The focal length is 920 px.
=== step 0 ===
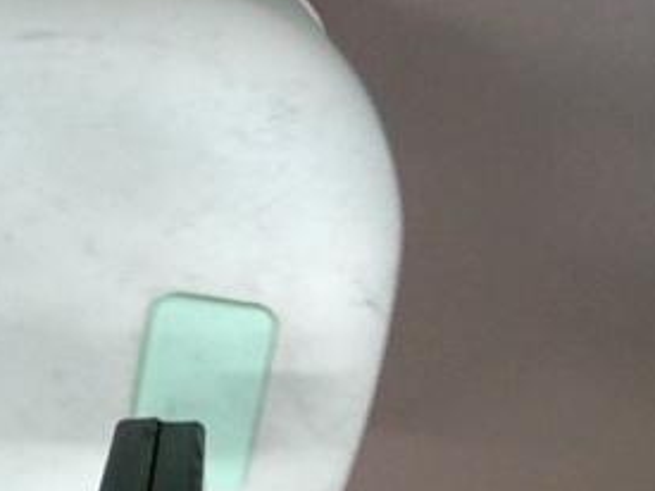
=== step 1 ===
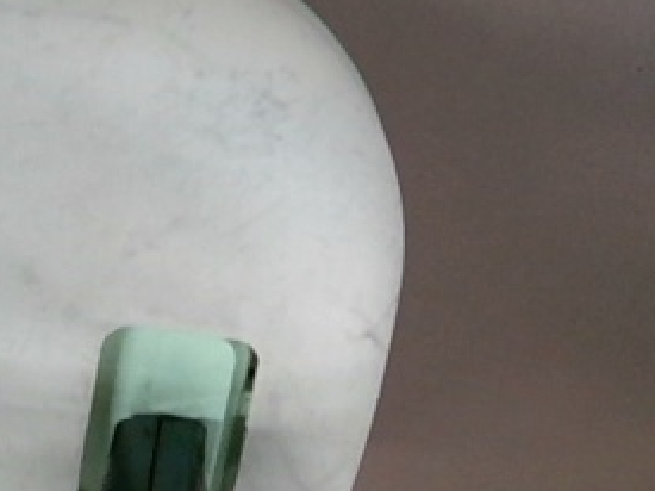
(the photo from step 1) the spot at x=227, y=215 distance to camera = 14cm.
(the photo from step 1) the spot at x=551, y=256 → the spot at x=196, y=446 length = 24cm.
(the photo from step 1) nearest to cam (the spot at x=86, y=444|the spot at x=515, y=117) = The spot at x=86, y=444.
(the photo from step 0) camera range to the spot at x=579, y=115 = 37cm.
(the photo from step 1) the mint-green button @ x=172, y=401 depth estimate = 15cm.
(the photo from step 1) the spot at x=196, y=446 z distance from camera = 14cm.
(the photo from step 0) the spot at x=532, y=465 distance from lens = 42cm.
